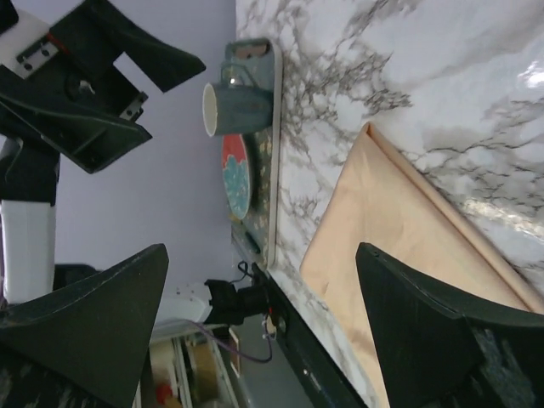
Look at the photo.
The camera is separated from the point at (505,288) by 24.3cm.
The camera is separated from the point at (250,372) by 98.3cm.
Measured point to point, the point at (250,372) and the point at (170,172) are 62.6cm apart.
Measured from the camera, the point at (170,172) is 84.0cm away.
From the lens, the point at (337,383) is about 50.1cm away.
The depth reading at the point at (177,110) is 78.9cm.
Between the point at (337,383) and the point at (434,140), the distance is 39.2cm.
